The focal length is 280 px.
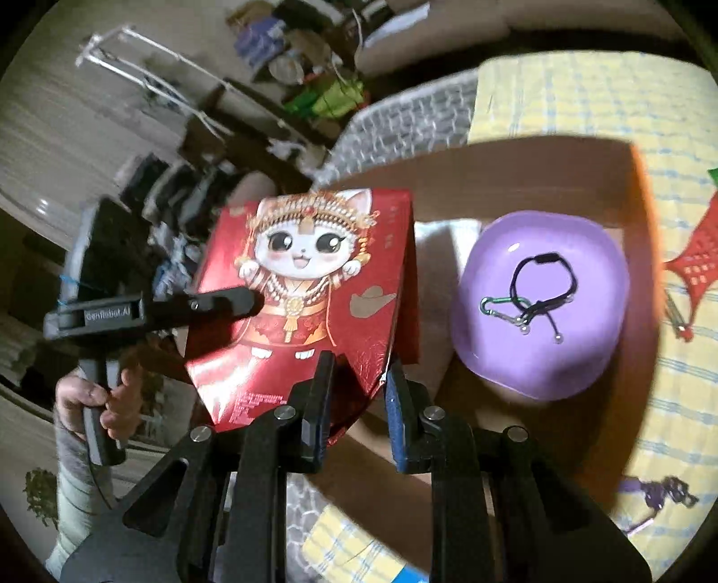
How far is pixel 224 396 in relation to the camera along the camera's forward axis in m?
0.13

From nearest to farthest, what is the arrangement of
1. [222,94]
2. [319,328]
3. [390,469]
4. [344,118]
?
1. [319,328]
2. [390,469]
3. [222,94]
4. [344,118]

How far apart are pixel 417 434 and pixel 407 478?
153 millimetres

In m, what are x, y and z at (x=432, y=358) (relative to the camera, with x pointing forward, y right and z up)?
(0.210, 0.060, -0.054)

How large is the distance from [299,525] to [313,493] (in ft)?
0.17

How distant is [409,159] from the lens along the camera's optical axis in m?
0.20

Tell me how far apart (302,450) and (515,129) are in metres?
0.33

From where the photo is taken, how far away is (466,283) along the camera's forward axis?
19.4 cm

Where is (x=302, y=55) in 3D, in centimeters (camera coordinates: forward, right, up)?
(117.9, -32.4, 139.9)

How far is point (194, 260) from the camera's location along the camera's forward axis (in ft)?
2.89

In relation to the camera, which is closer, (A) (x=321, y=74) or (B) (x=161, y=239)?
(B) (x=161, y=239)

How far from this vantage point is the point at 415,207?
25.4 cm

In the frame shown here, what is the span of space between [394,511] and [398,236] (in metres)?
0.17

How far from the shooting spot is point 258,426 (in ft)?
0.23

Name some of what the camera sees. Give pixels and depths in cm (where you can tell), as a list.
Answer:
- yellow checked cloth (583, 103)
- purple bowl (541, 305): 15.7 cm
- green carabiner (491, 305): 18.6 cm
- black cord bracelet (545, 280)

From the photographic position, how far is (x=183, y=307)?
0.13 metres

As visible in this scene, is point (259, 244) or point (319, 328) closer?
point (319, 328)

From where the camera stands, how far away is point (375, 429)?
0.22 metres
